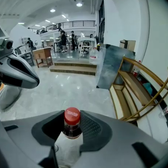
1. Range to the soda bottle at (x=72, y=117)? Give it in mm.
96 mm
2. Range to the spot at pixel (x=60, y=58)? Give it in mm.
2043 mm
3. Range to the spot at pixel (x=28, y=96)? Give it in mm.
762 mm
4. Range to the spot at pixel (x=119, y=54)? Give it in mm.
751 mm
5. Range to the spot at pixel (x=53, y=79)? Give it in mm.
1295 mm
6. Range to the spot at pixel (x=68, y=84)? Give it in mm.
1208 mm
